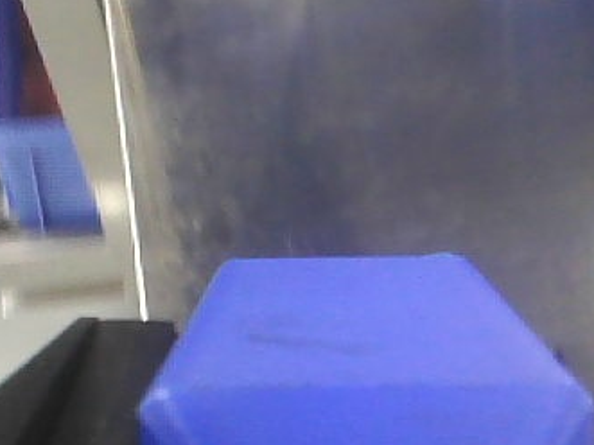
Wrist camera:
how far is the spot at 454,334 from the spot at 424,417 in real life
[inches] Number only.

0.8

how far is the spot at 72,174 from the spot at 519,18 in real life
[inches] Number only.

18.4

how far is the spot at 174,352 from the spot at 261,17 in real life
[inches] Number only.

16.1

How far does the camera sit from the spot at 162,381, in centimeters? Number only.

8.5

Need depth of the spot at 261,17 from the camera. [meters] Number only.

0.485

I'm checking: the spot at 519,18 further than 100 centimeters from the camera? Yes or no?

No.

